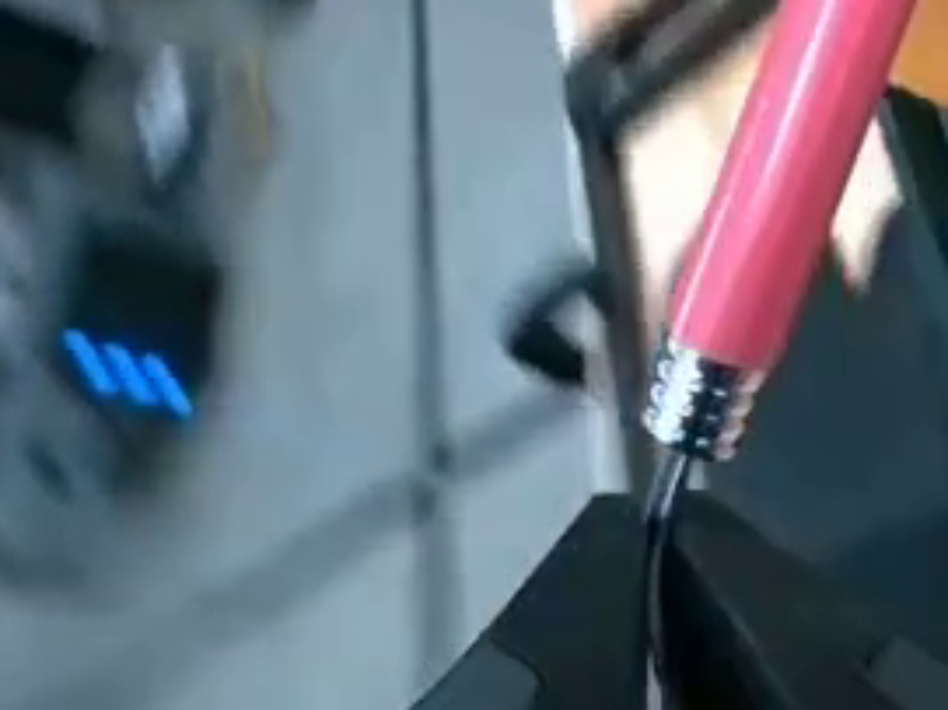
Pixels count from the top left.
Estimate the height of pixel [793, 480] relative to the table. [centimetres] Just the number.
0
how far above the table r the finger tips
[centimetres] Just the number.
34
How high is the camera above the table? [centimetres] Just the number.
41
